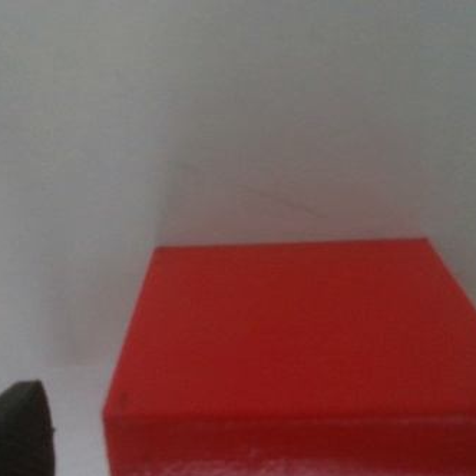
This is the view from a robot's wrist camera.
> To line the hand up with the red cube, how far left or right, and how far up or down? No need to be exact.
5 mm right and 27 mm up
